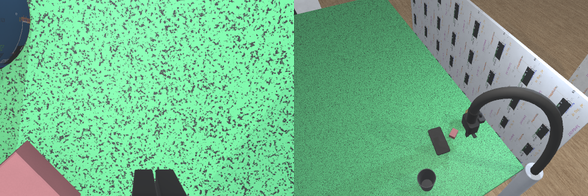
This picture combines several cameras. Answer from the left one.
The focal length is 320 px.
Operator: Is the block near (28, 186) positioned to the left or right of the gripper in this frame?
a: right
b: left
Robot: b: left
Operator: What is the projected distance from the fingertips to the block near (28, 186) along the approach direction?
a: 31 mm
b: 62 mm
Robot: b: 62 mm
